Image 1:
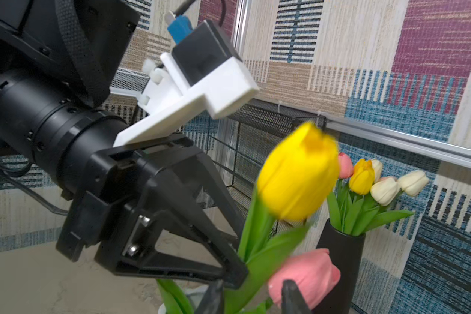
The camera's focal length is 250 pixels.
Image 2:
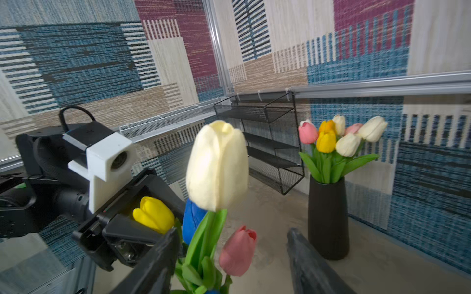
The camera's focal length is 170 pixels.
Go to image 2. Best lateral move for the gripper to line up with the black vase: right.
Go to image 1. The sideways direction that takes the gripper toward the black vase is right.
